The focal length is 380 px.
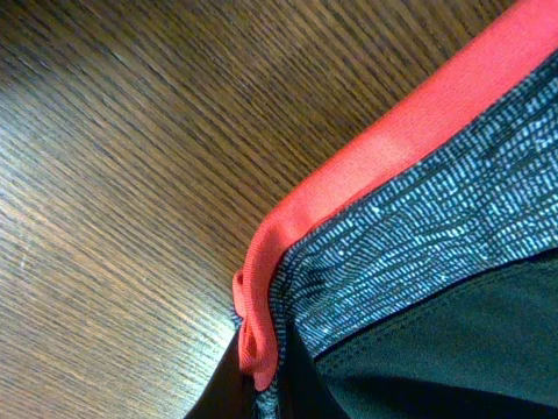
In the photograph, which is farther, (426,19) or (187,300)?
(187,300)

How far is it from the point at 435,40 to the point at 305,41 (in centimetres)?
2.6

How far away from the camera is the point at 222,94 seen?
0.250 feet

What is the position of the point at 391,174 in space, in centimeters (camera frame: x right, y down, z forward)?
(2.3, -0.7, 7.8)

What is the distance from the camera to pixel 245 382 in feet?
0.21

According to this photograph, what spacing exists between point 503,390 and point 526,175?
64 millimetres

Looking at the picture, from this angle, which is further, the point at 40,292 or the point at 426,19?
the point at 40,292

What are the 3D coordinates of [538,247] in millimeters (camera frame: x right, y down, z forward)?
(61, 9, 90)

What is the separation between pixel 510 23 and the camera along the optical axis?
7.2 cm

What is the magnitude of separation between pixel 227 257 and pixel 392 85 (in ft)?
0.17

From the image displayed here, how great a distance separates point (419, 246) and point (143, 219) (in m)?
0.06

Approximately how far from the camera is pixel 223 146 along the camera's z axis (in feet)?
0.26

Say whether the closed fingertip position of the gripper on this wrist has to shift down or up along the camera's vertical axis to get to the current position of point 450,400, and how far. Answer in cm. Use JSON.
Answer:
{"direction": "down", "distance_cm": 2.1}

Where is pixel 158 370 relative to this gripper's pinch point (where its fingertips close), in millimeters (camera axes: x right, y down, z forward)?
(-31, 12, 11)

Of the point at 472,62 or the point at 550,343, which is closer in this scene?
the point at 472,62

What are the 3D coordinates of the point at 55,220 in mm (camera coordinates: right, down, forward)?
(-52, 3, 85)

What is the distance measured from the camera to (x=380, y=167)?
0.08 m

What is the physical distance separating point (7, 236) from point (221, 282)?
0.05 metres

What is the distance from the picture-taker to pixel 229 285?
0.312 feet

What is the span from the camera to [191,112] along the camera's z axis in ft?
0.25

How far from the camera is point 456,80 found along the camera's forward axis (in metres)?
0.07

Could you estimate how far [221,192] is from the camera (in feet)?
0.28

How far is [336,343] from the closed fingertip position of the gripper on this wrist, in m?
0.02

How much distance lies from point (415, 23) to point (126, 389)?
4.66 inches

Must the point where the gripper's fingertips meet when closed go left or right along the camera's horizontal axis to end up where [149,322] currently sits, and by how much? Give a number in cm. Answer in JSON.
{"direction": "left", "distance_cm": 3.1}
